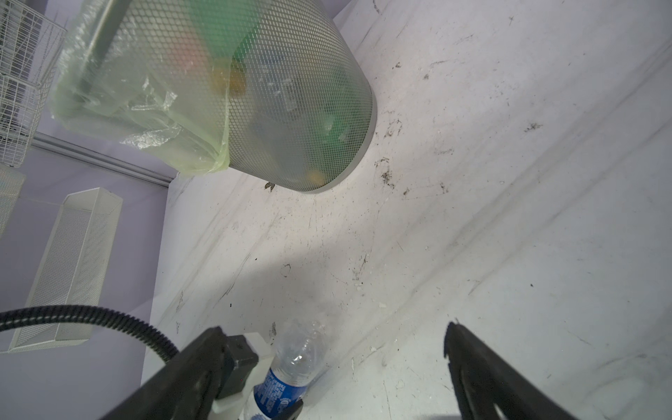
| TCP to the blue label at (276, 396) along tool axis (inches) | 3.0 |
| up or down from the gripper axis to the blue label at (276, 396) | down |
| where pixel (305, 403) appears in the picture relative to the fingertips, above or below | below |
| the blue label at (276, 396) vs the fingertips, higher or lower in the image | lower |
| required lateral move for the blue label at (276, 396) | left |
